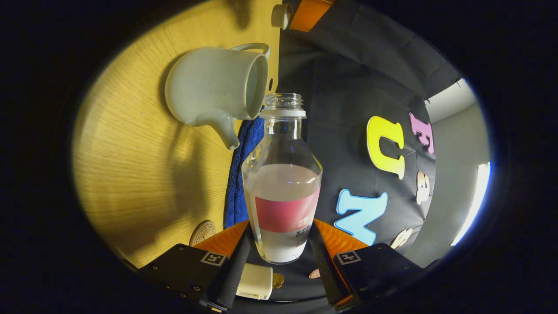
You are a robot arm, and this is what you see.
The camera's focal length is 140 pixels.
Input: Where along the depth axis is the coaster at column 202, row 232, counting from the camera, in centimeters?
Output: 15.4 centimeters
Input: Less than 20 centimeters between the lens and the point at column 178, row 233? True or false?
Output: true
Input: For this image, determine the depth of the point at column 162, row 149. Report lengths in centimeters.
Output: 8.6 centimeters
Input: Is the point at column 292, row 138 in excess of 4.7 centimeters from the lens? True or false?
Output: true
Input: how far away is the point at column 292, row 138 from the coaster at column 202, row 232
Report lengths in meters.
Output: 0.190 meters
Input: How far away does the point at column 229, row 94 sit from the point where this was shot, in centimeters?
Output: 6.8 centimeters
